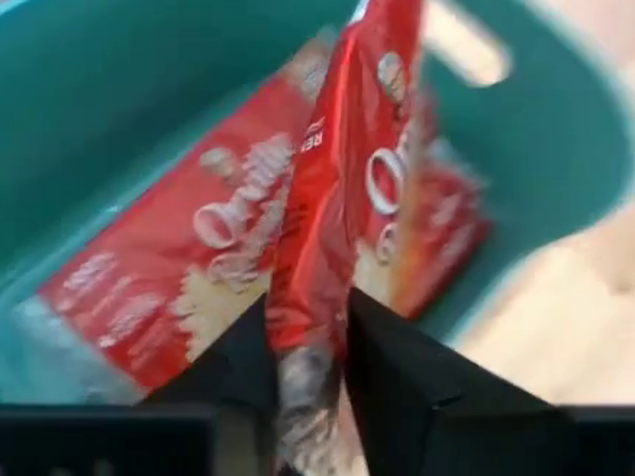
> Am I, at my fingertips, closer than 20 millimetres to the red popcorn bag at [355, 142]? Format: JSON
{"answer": false}
